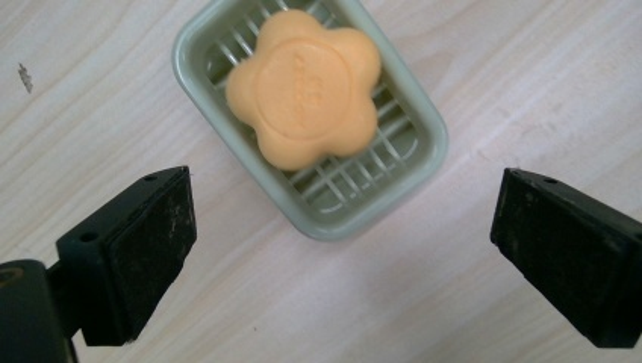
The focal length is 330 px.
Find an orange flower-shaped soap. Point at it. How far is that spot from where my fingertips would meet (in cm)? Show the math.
Where the fingertips would meet: at (350, 187), depth ≈ 11.2 cm
Orange flower-shaped soap: at (300, 88), depth ≈ 12.7 cm
Forward = object depth - fingertip depth = 12.7 - 11.2 = 1.5 cm
Right of the fingertips ≈ -1.8 cm
Down from the fingertips ≈ -3.8 cm
Distance = sqrt(forward^2 + right^2 + down^2) = sqrt(1.5^2 + (-1.8)^2 + (-3.8)^2) = 4.5 cm
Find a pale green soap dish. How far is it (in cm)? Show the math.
Location: (333, 197)
Edges: (236, 156), (384, 39)
Size in pixels = sqrt((384 - 236)^2 + (156 - 39)^2) = 189 px
Actual size ≈ 8.8 cm
Depth = focal length * actual size / size in pixels = 330 * 8.8 / 189 = 15.4 cm
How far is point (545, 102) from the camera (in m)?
0.174
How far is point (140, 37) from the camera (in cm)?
17.8
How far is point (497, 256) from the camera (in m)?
0.190
